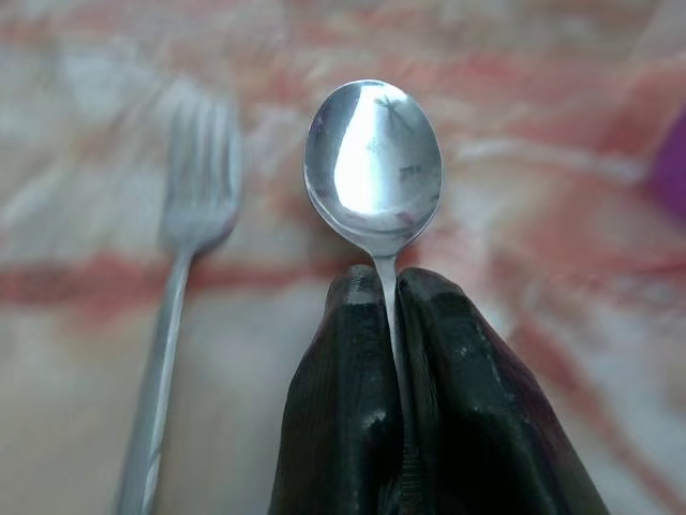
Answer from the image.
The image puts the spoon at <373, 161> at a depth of 13 centimeters.
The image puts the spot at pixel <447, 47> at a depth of 22 centimeters.
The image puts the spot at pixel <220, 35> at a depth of 22 centimeters.
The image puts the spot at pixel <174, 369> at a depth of 10 centimeters.
